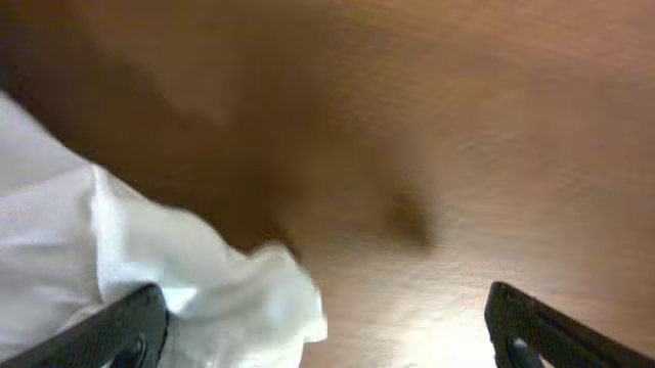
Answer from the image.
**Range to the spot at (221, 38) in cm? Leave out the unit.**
10.5

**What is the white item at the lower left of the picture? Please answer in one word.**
Cloth

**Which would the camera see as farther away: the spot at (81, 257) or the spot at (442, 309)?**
spot at (442, 309)

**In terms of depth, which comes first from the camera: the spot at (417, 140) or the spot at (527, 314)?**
spot at (527, 314)

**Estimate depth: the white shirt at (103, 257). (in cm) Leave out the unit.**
8.9

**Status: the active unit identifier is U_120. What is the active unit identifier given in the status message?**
The active unit identifier is U_120.

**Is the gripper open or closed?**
The gripper is open.

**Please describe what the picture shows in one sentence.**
The picture shows a crumpled white cloth on a blurred brown surface, with two dark gripper fingers visible at the bottom edge.

